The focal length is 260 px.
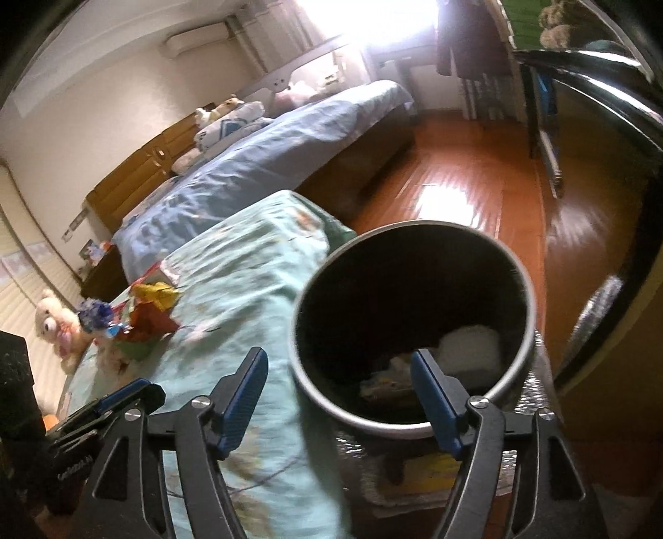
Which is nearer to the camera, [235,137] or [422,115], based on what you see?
[235,137]

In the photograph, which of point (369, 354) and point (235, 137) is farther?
point (235, 137)

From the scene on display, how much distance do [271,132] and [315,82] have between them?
1374 mm

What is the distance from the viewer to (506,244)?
0.737m

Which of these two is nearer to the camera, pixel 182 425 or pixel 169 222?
pixel 182 425

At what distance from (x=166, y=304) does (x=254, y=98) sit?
2447mm

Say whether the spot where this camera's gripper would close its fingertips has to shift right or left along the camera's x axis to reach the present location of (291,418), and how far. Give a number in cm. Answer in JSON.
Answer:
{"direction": "left", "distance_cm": 3.1}

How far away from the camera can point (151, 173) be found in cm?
186.5

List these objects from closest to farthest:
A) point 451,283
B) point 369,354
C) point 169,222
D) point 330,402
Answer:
point 330,402
point 451,283
point 369,354
point 169,222

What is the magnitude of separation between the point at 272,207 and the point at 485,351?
0.333 metres

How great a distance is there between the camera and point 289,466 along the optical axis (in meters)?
0.126

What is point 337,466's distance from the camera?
153 mm

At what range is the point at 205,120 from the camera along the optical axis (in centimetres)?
144.6

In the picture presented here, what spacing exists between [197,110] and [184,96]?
3.740 feet

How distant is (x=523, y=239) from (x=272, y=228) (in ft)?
2.782

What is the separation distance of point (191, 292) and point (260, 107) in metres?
1.839

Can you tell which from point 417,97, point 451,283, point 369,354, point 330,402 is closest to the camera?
point 330,402

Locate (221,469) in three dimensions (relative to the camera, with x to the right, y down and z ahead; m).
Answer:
(-0.078, 0.125, 0.127)

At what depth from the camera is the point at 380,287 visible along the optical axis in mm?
282

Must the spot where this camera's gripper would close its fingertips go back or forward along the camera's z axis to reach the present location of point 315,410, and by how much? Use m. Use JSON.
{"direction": "forward", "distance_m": 0.041}

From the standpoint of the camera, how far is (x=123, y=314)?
0.264 metres

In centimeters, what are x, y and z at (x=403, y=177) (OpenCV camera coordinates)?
(36.4, -58.6, 127.6)

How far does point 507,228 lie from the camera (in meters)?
0.779

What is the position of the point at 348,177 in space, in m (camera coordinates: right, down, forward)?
(0.055, -0.493, 1.096)

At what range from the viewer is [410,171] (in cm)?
130.1

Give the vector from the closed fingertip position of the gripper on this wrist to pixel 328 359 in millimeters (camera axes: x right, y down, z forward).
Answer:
(-9, 33, 104)

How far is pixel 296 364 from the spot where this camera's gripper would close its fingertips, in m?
0.067
